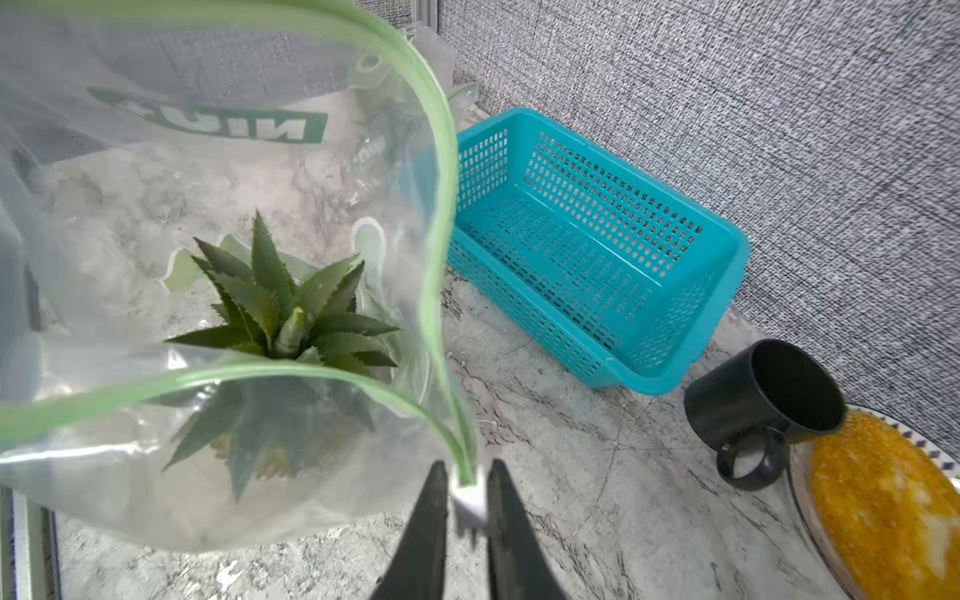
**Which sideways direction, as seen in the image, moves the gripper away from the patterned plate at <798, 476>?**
left

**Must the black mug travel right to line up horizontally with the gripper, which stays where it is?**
no

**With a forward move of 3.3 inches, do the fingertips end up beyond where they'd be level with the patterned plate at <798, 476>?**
no

